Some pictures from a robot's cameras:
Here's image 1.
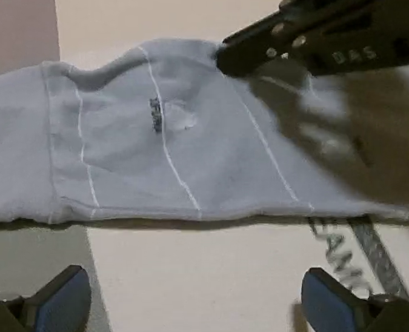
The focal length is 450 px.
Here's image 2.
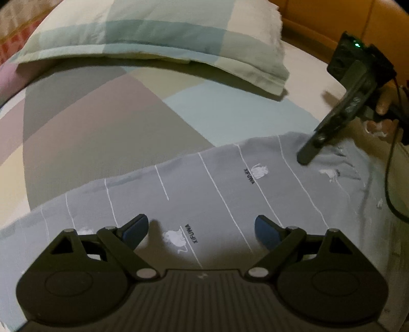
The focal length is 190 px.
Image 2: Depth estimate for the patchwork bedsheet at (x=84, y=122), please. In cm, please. 24.3
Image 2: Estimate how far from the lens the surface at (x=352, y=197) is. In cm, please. 19.0
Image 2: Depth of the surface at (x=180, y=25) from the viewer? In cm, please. 23.6
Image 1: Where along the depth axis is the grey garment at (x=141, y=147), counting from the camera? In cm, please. 20.8
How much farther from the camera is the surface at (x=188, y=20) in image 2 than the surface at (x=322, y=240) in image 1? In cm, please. 3.6
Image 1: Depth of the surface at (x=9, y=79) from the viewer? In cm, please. 22.3
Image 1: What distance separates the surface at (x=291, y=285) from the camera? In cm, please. 17.7
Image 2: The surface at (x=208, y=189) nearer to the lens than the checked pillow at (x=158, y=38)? yes
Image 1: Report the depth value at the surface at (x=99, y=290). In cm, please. 16.1
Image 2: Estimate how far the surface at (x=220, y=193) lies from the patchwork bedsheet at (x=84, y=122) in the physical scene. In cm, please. 22.4
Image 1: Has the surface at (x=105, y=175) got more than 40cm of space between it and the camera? no
